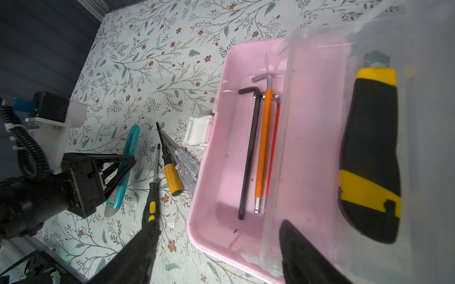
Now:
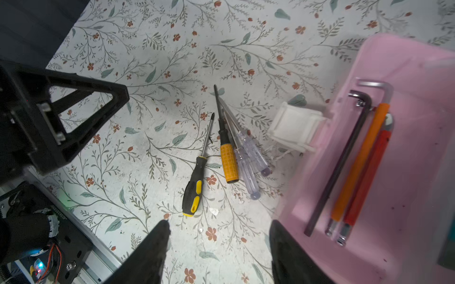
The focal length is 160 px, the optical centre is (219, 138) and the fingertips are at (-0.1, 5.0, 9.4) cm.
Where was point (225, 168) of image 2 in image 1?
[168, 184]
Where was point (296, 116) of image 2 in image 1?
[200, 124]
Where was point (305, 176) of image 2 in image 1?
[201, 168]
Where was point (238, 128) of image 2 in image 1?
[177, 149]
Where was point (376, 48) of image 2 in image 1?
[238, 55]
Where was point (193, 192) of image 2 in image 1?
[147, 213]
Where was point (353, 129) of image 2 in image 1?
[253, 117]
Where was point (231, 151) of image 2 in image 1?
[171, 169]
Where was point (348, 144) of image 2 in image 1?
[252, 130]
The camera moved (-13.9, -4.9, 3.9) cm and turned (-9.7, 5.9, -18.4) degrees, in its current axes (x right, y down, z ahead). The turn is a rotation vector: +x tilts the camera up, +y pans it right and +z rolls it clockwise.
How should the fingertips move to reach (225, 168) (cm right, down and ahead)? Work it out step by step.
Match in image 1: (168, 184)
Lens distortion: small
Corrected for the turn = (168, 184) rotated by (9.7, -5.9, 18.4) degrees = (143, 136)
Disparity in x = 143 − 225 = -82 px
Pixels from centre = 143 − 219 = -76 px
Depth = (focal length × move right − pixels from centre × move ahead) ÷ disparity = (160 × (-13.9) − (-76) × 3.9) ÷ (-82) = (-2224 − (-296.4)) ÷ (-82) = -1927.6 ÷ (-82) = 23.5 cm
Right of the camera ≈ 0.9 cm
Down from the camera ≈ 4.1 cm
Offset = (right, down, depth) − fingertips = (0.9, 4.1, 23.5) − (-0.1, 5.0, 9.4) = (1.0, -0.9, 14.1) cm
Is that point where the fingertips would close? no
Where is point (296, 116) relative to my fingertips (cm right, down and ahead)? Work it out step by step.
Match in image 1: (200, 124)
Lens distortion: small
Corrected for the turn = (200, 124) rotated by (9.7, -5.9, 18.4) degrees = (193, 88)
Disparity in x = 193 − 296 = -103 px
Pixels from centre = 193 − 219 = -26 px
Depth = (focal length × move right − pixels from centre × move ahead) ÷ disparity = (160 × (-13.9) − (-26) × 3.9) ÷ (-103) = (-2224 − (-101.4)) ÷ (-103) = -2122.6 ÷ (-103) = 20.6 cm
Right of the camera ≈ 10.0 cm
Down from the camera ≈ -2.7 cm
Offset = (right, down, depth) − fingertips = (10.0, -2.7, 20.6) − (-0.1, 5.0, 9.4) = (10.1, -7.7, 11.2) cm
Is that point where the fingertips would close? no
